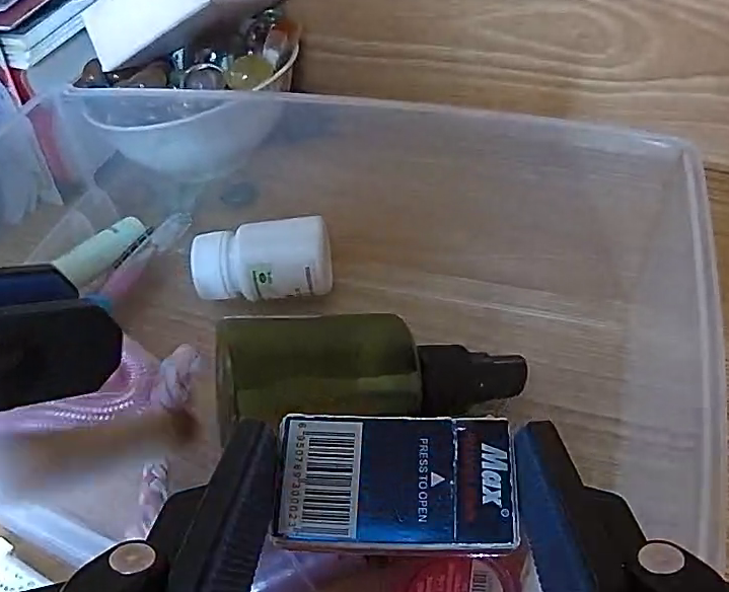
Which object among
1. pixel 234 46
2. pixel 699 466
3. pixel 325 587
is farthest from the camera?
pixel 234 46

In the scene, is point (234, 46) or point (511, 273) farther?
point (234, 46)

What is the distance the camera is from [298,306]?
0.787 feet

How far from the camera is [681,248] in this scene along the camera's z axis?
155 millimetres

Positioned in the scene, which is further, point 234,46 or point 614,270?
point 234,46

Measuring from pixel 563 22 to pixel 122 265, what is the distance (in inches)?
8.72

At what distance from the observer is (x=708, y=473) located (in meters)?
0.10

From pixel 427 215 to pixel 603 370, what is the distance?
0.275 ft

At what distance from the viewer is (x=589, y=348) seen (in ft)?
0.69

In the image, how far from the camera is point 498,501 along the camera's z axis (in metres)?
0.11

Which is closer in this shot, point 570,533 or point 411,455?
point 570,533

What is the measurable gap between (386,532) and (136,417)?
12.6 cm

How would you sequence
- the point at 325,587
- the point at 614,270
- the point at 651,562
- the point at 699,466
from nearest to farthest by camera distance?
1. the point at 651,562
2. the point at 699,466
3. the point at 325,587
4. the point at 614,270

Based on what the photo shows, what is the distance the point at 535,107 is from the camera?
29.4 cm

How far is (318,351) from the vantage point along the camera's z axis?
0.17 meters

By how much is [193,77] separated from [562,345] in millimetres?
193

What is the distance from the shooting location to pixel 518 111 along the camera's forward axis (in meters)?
0.30

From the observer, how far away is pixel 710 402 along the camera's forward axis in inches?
4.37

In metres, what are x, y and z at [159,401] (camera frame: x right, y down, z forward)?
(-0.070, 0.036, 0.203)

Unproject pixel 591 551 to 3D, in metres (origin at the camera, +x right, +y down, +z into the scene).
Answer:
(0.031, 0.036, 0.077)

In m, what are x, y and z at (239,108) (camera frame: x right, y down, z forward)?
(-0.045, -0.067, 0.215)

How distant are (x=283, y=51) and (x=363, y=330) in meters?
0.16
